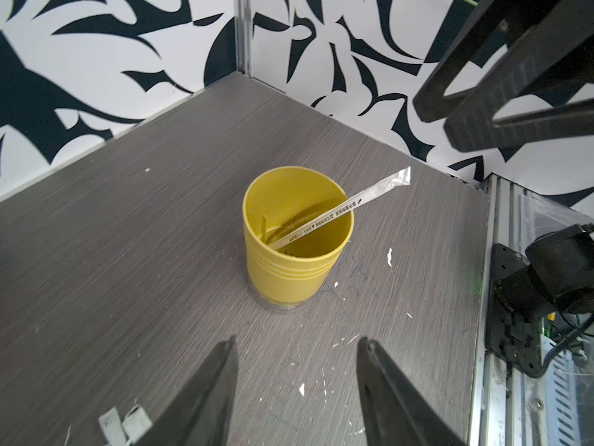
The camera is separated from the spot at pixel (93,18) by 39.3 cm.
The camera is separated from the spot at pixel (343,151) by 57.7 cm.
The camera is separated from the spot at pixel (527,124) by 10.0 cm.
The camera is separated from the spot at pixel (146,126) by 52.0 cm.
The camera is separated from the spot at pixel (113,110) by 48.1 cm.
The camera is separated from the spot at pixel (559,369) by 37.0 cm.
